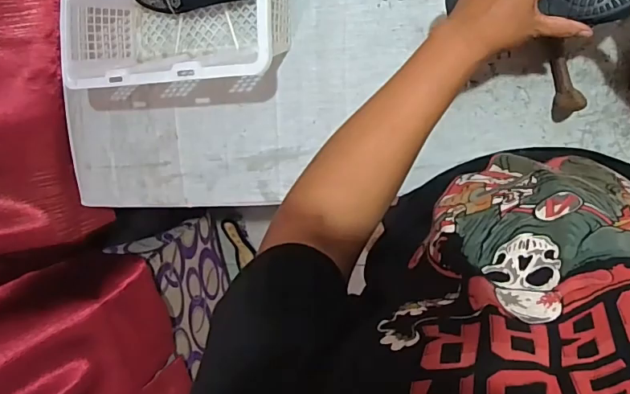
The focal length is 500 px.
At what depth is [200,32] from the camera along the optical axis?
0.73 meters

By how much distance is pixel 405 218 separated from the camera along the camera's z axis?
54.1 centimetres

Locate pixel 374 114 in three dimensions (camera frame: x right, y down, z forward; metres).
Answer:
(0.052, -0.072, 0.431)

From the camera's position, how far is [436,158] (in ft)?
2.30

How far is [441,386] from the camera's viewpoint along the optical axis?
21.4 centimetres

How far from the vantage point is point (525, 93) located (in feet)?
2.04

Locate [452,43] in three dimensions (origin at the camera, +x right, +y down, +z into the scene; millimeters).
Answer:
(126, -143, 431)

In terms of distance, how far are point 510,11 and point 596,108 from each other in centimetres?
27.9

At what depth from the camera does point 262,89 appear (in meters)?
0.73

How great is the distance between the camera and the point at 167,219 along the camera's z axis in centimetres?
129.4

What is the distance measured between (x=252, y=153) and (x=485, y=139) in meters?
0.35

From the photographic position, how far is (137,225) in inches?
47.04

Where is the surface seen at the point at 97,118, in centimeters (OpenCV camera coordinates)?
(-40.5, -11.4, 83.2)

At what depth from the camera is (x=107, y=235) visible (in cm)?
117.5
